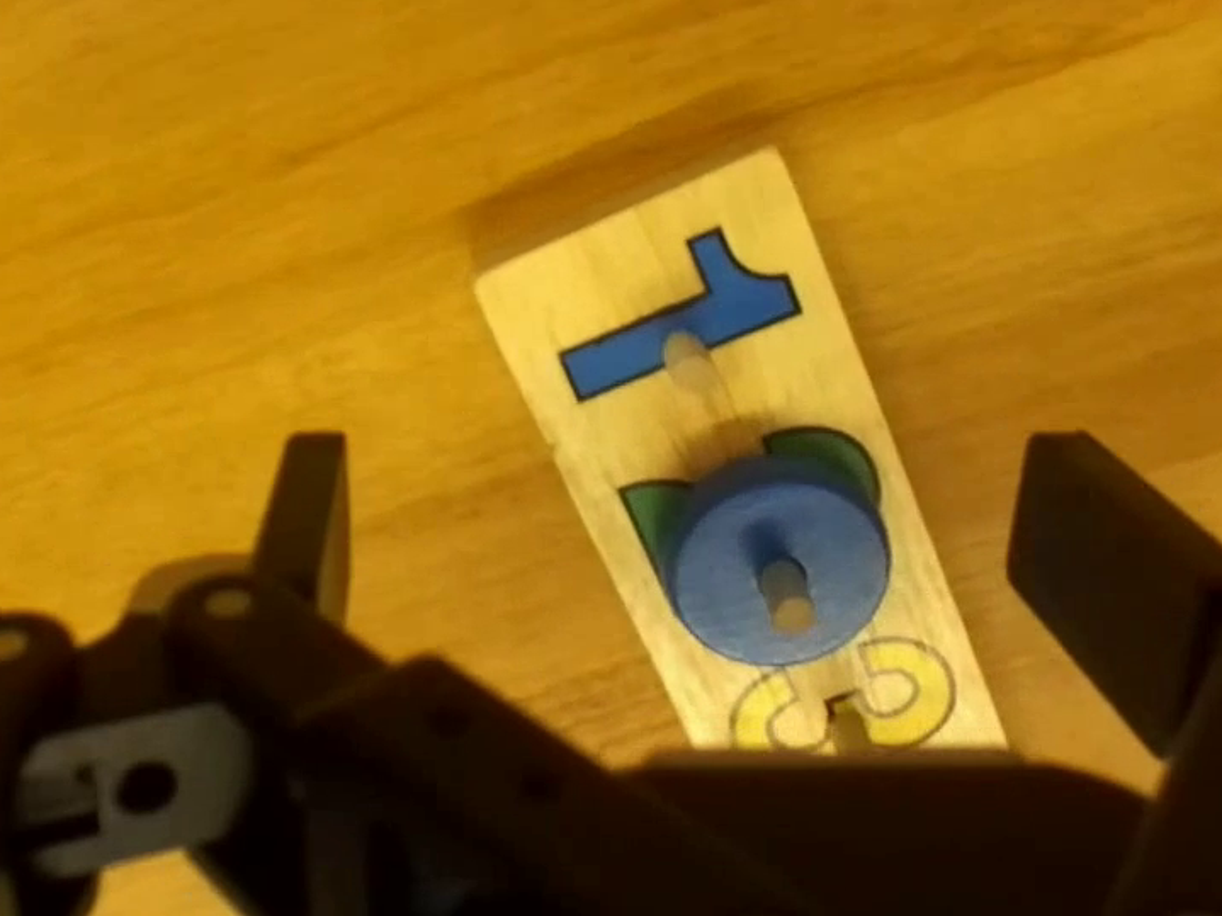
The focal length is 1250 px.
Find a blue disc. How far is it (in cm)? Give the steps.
Pixel: (770, 510)
Edges: (682, 515), (874, 611)
Span in pixels = sqrt((874 - 682)**2 + (611 - 515)**2) = 215 px
Actual span ~ 3.7 cm
Depth = focal length * actual span / span in pixels = 1250 * 3.7 / 215 = 21.5 cm
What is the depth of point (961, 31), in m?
0.20
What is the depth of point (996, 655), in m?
0.24
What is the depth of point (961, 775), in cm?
9.5
